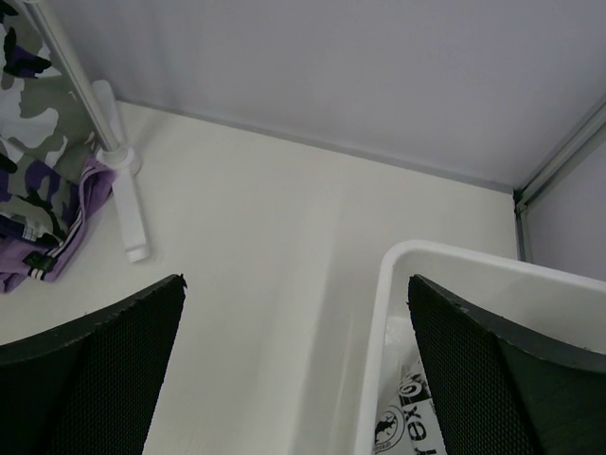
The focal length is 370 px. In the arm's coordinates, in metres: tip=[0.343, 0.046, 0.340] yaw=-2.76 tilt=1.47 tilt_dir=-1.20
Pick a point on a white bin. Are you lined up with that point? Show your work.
White bin: pixel (381, 313)
Going straight down, the gripper lands at: (272, 410)
Error right in the image ≈ 0.085 m
Error up in the image ≈ 0.051 m
Image right, in the arm's axes = (cos(yaw), sin(yaw)) = (cos(-2.76), sin(-2.76)) = (-0.928, -0.372)
Image up, in the arm's axes = (-sin(yaw), cos(yaw)) = (0.372, -0.928)
Move = error right × image right + error up × image up = 0.085 × (-0.928, -0.372) + 0.051 × (0.372, -0.928) = (-0.060, -0.079) m
Goal = tip + move = (0.343, 0.046) + (-0.060, -0.079) = (0.283, -0.033) m
Length of the move = √((-0.060)² + (-0.079)²) = 0.099 m
Lined up (within 0.02 m)? 0.099 ≥ 0.02, so no
